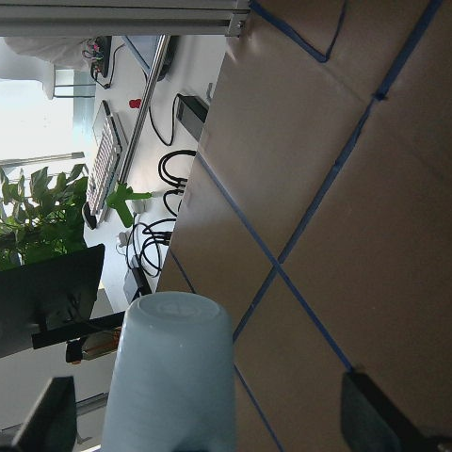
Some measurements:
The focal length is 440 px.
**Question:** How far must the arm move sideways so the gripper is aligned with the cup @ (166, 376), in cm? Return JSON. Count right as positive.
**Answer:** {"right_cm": -1.5}

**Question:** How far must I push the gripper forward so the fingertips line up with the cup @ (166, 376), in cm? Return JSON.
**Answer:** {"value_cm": 3.9}

